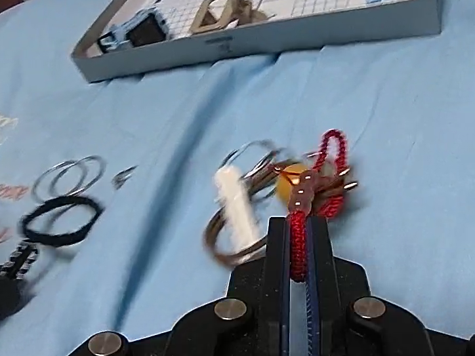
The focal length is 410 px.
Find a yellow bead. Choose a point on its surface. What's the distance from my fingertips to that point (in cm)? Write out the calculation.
Where the fingertips would meet: at (293, 236), depth ≈ 12.9 cm
Yellow bead: at (288, 178), depth ≈ 15.2 cm
Ahead = object depth − fingertip depth = 15.2 − 12.9 = 2.3 cm
Right of the fingertips ≈ -0.2 cm
Down from the fingertips ≈ -1.6 cm
Total distance = √(ahead² + right² + down²) = √(2.3² + (-0.2)² + (-1.6)²) = 2.8 cm
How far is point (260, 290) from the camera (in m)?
0.089
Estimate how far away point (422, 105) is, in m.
0.183
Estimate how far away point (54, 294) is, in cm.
16.8
